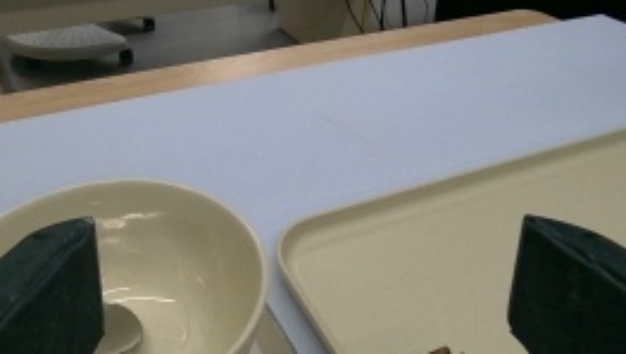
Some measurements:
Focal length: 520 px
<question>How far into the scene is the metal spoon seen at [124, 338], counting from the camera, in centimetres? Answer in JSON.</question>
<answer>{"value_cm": 21.4}</answer>
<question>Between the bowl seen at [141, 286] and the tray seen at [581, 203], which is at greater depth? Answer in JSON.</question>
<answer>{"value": "tray"}</answer>
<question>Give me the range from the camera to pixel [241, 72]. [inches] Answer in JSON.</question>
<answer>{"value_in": 21.1}</answer>
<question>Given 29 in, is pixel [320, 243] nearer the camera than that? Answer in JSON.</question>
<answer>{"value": true}</answer>
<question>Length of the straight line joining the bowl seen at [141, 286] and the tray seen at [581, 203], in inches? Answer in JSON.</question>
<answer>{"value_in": 11.3}</answer>
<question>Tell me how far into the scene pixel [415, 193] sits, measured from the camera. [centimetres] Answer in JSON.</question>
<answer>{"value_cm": 34.0}</answer>
